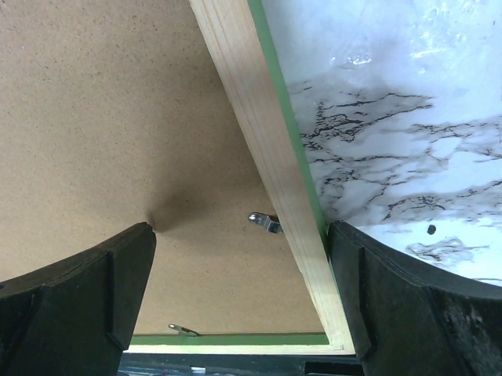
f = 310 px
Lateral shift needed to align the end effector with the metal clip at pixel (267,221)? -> 1.3 cm to the right
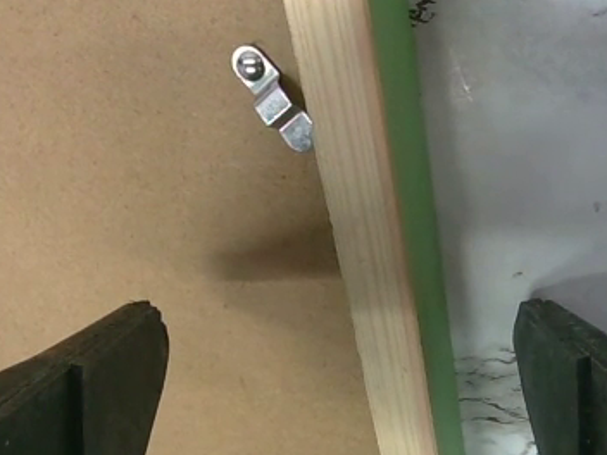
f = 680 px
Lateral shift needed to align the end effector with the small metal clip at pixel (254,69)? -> 1.7 cm to the left
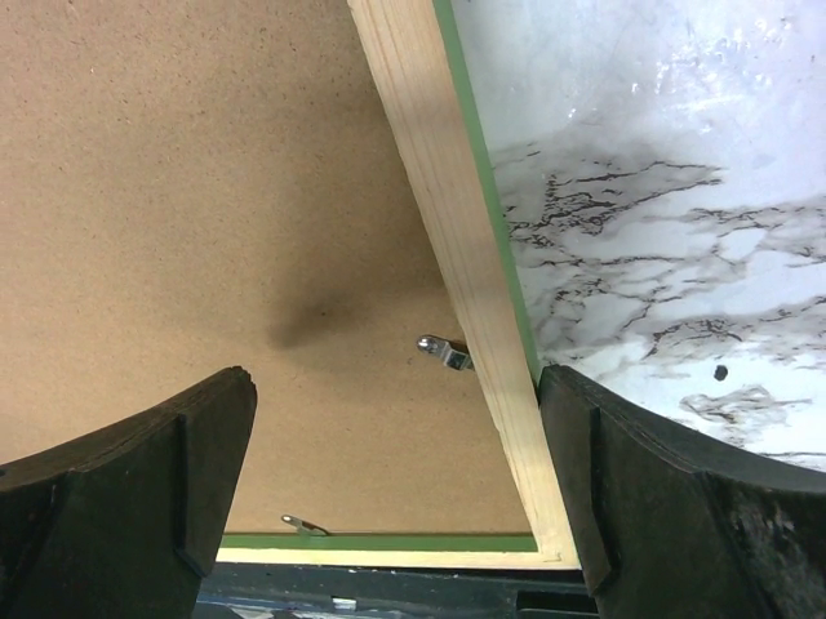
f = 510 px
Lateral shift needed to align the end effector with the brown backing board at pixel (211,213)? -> 5.0 cm to the left
